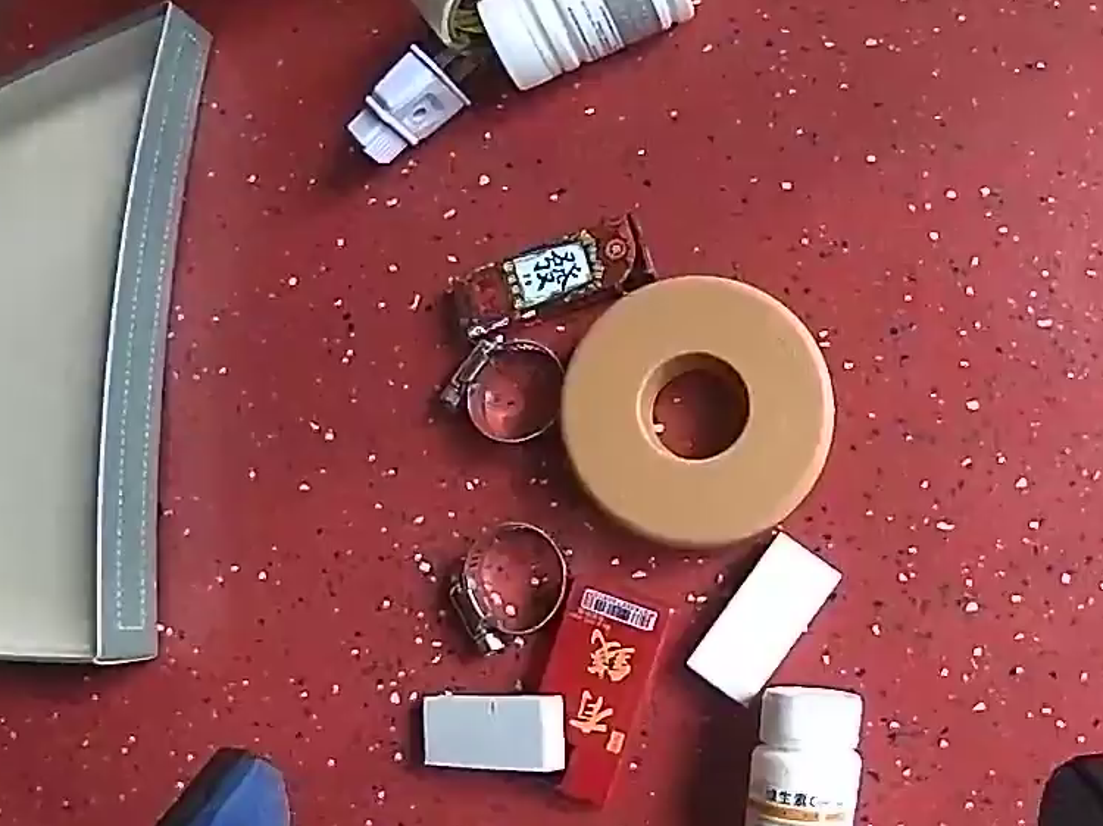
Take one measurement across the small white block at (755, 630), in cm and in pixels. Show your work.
True size ≈ 5.0 cm
Edge pixels: (716, 686), (812, 553)
Size in the image = √((812 - 716)² + (686 - 553)²) = 164 px
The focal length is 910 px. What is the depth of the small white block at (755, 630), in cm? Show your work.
Depth = focal length × true size / size in the image = 910 × 5.0 / 164 = 27.7 cm
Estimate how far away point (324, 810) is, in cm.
30.4
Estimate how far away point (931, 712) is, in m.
0.269
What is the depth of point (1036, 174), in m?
0.279
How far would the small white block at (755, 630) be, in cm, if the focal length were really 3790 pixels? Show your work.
Depth = focal length × true size / size in the image = 3790 × 5.0 / 164 = 115.5 cm
